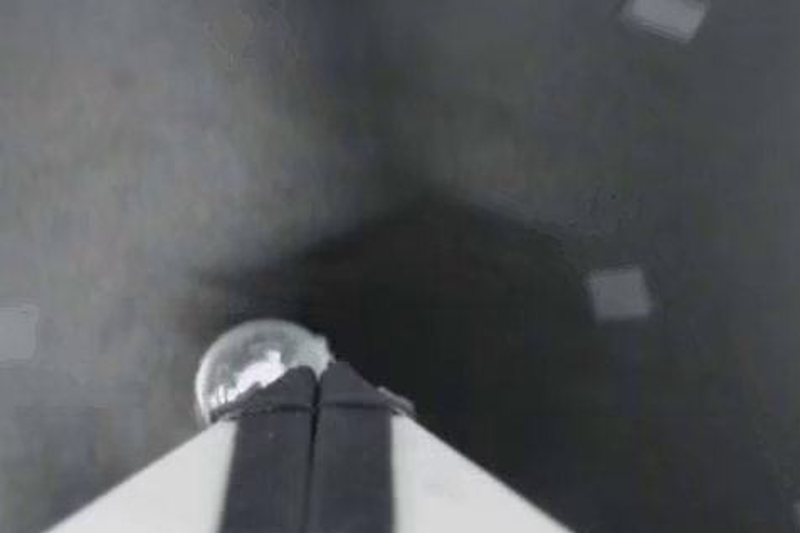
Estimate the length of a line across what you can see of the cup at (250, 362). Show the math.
True size ~ 4.7 cm
Opposite edges: (193, 387), (315, 334)
Size in the image = sqrt((315 - 193)**2 + (387 - 334)**2) = 133 px
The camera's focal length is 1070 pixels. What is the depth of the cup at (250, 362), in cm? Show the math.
Distance from the camera = focal length * true size / size in the image = 1070 * 4.7 / 133 = 37.8 cm
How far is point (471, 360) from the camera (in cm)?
37.8
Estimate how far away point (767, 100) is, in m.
0.422
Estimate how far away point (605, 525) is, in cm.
35.1
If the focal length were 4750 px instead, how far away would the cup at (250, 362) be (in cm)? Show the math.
Distance from the camera = focal length * true size / size in the image = 4750 * 4.7 / 133 = 167.9 cm
